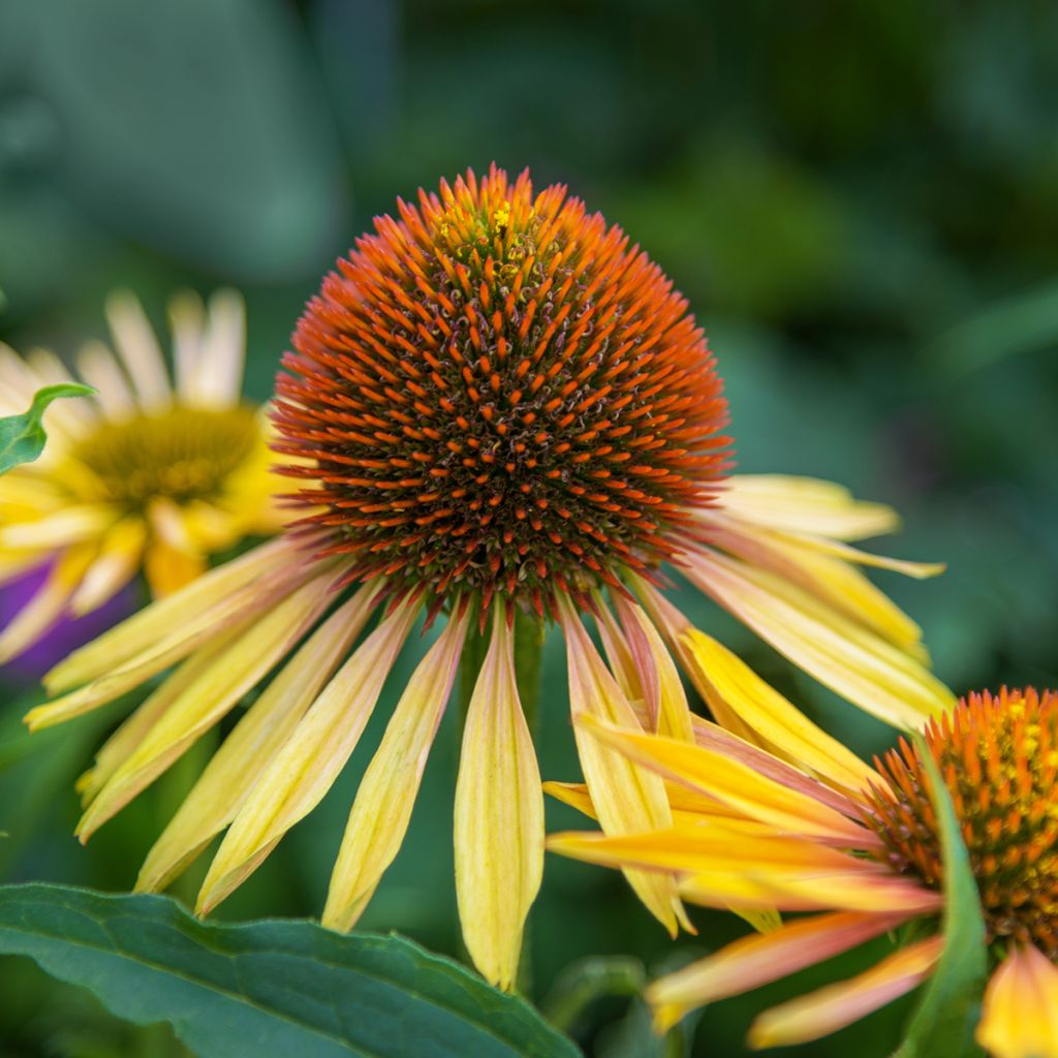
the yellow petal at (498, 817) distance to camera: 5.5 inches.
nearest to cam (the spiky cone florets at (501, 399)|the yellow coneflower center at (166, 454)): The spiky cone florets.
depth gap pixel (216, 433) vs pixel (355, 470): 2.4 inches.
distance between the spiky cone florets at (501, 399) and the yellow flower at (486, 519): 0.5 inches.
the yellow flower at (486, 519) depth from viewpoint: 6.0 inches.
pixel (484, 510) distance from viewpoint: 6.1 inches.
